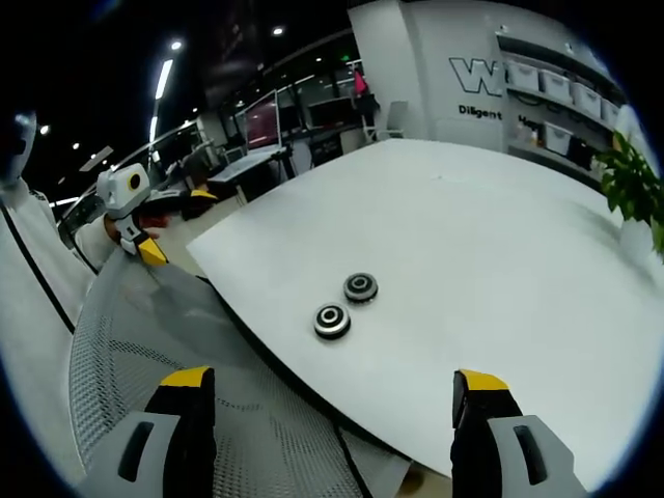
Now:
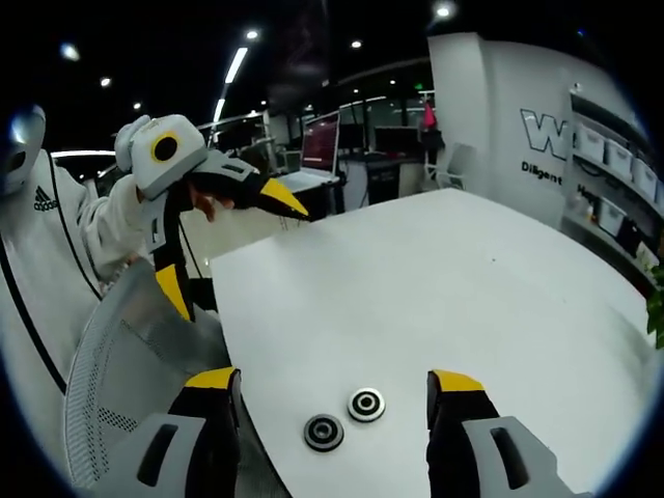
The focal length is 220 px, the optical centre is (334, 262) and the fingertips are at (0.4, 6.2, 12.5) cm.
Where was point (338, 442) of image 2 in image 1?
[345, 325]
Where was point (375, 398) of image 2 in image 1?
[367, 279]
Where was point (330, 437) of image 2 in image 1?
[337, 320]
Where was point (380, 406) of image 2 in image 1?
[372, 285]
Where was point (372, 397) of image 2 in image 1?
[365, 279]
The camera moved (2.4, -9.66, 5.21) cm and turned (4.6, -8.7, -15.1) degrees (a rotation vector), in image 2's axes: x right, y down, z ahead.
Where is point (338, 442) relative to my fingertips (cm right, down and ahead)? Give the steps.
Match in image 1: (345, 325)
Lens distortion: too large to triangulate
Depth by eye: about 17.2 cm
Right of the camera: about 0.4 cm
Down from the camera: about 18.6 cm
Offset = (right, down, depth) - fingertips = (0.4, 18.6, 17.2) - (0.4, 6.2, 12.5) = (0.0, 12.4, 4.7) cm
Between the fingers? no
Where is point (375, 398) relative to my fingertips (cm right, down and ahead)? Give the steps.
Match in image 1: (367, 279)
Lens distortion: too large to triangulate
Depth by eye: about 20.9 cm
Right of the camera: about 4.5 cm
Down from the camera: about 15.2 cm
Offset = (right, down, depth) - fingertips = (4.5, 15.2, 20.9) - (0.4, 6.2, 12.5) = (4.1, 9.0, 8.4) cm
Between the fingers? no
